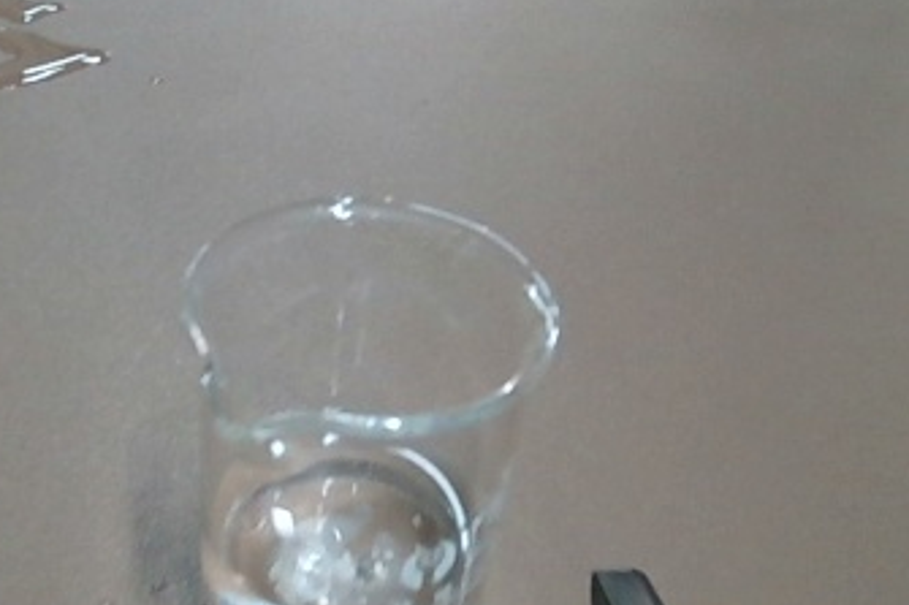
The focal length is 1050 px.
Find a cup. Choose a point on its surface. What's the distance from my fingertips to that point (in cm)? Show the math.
Where the fingertips would meet: pixel (286, 587), depth ~ 16.4 cm
Cup: pixel (378, 337), depth ~ 23.9 cm
Ahead = object depth - fingertip depth = 23.9 - 16.4 = 7.5 cm
Right of the fingertips ~ 1.6 cm
Down from the fingertips ~ -3.0 cm
Distance = sqrt(ahead**2 + right**2 + down**2) = sqrt(7.5**2 + 1.6**2 + (-3.0)**2) = 8.2 cm
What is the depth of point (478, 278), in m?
0.261
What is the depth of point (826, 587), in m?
0.187
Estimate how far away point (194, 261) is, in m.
0.259
